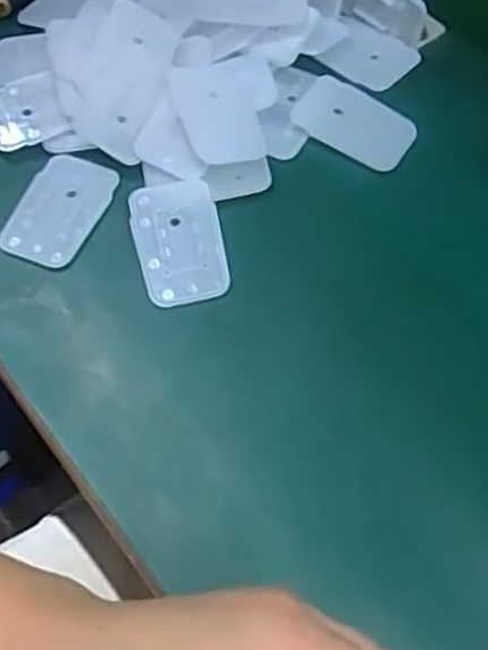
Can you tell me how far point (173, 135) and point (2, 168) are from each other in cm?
9.8

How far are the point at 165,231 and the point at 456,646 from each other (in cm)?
23.7

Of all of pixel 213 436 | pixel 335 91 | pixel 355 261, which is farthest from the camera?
pixel 335 91

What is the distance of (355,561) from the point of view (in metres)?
0.34

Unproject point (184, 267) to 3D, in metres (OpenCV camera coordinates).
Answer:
(-0.031, -0.030, 0.399)

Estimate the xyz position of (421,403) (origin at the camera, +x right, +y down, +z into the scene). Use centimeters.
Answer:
(8.7, 3.8, 37.8)

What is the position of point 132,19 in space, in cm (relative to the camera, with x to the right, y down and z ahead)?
(-6.6, -18.0, 44.3)

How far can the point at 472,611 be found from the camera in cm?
33.1

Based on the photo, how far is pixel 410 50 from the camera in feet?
1.52

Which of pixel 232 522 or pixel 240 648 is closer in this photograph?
pixel 240 648

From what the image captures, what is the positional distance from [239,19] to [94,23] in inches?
3.40

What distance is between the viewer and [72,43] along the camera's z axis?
439mm

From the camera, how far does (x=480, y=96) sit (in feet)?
1.51

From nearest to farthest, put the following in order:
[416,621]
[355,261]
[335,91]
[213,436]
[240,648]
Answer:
[240,648] < [416,621] < [213,436] < [355,261] < [335,91]

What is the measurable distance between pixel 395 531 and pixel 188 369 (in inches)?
4.80

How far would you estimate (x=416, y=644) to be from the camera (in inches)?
12.85

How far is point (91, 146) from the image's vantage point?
0.43 meters

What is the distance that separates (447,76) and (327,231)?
14.0 cm

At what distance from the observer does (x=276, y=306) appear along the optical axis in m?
0.40

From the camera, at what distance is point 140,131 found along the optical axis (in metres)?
0.43

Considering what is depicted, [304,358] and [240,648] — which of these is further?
[304,358]

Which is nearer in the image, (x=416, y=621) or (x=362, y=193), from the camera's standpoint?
(x=416, y=621)

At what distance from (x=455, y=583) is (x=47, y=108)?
32.6cm
